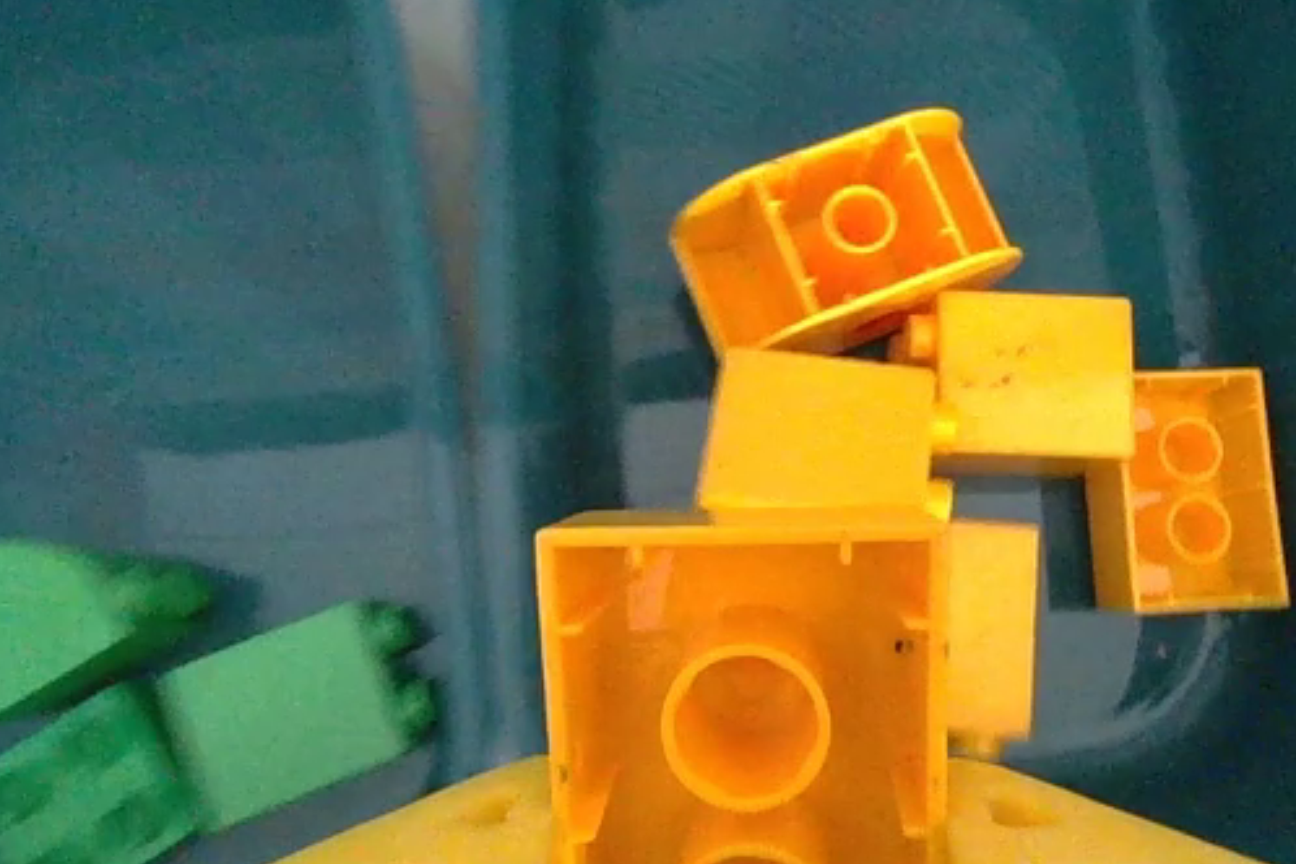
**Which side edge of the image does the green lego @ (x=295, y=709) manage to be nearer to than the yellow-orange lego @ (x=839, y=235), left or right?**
Left.

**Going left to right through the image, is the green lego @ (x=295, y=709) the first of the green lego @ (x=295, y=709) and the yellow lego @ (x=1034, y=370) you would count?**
Yes.

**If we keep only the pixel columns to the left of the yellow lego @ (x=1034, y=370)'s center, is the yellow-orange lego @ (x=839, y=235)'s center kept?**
Yes.

